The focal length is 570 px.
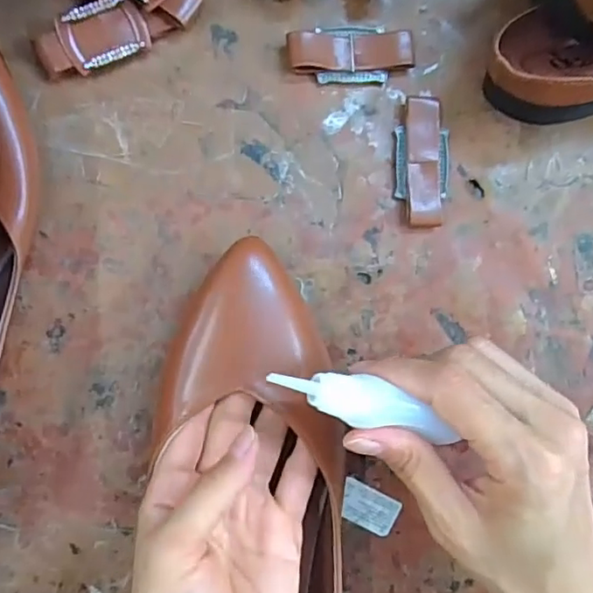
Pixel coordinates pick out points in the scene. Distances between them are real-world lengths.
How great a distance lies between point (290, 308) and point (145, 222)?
84 millimetres

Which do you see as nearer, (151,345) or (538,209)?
(151,345)

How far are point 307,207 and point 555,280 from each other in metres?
0.145

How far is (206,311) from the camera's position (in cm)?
26.5

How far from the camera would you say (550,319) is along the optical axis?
317 mm

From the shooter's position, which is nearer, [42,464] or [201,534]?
[201,534]

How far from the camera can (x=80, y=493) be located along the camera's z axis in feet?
0.916

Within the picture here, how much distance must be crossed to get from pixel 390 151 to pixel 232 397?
0.502 feet

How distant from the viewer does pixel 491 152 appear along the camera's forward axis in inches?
12.27

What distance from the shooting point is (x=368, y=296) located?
0.987 feet

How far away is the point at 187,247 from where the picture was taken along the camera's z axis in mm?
284

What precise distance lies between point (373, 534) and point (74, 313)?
19.2 cm

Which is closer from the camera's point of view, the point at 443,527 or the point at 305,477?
the point at 443,527

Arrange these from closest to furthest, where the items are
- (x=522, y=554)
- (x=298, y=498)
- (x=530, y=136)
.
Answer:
(x=522, y=554) → (x=298, y=498) → (x=530, y=136)

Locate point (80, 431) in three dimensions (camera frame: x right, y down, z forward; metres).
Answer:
(-0.106, 0.066, 0.280)

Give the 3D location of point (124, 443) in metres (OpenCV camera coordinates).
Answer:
(-0.085, 0.073, 0.282)

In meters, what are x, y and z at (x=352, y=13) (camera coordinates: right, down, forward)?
(0.029, -0.149, 0.300)

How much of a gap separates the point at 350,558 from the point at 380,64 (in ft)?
0.852

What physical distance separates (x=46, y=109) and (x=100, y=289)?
90mm

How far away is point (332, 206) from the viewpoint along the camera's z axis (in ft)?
0.976

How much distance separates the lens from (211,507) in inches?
8.55

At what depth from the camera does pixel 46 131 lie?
277mm

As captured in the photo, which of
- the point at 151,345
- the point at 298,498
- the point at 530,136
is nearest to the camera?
the point at 298,498
